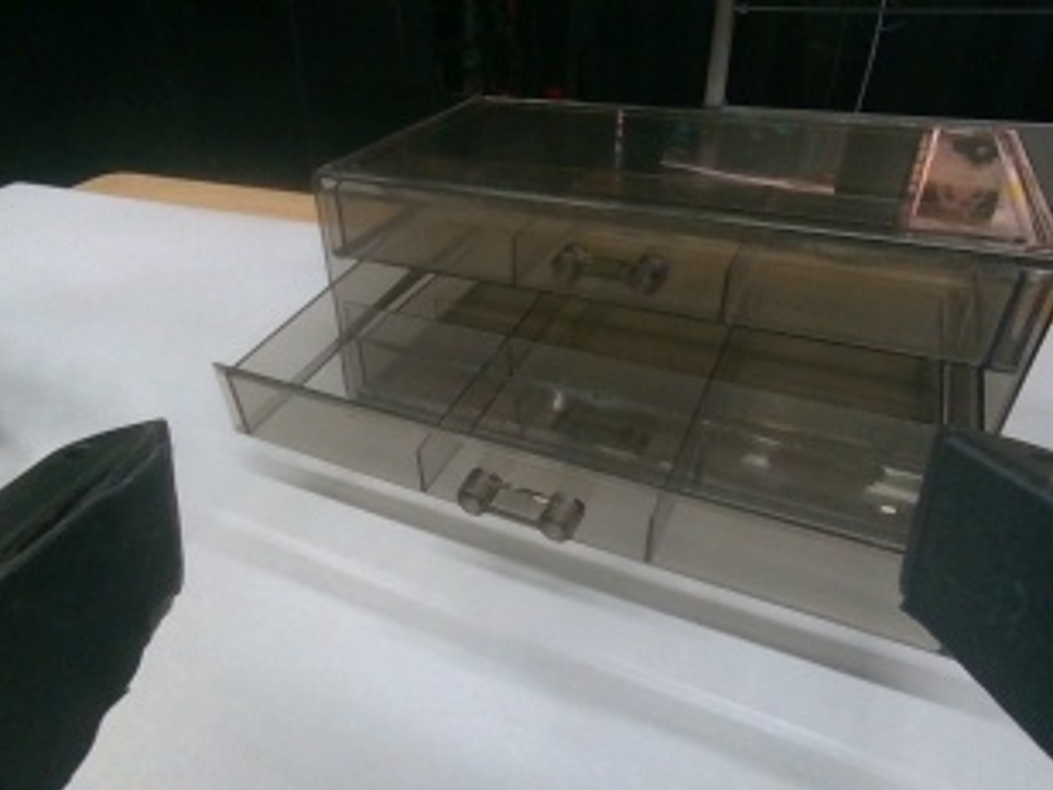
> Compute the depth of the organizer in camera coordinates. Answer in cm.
Approximately 25.6 cm.
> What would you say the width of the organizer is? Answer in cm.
Approximately 23.2 cm.
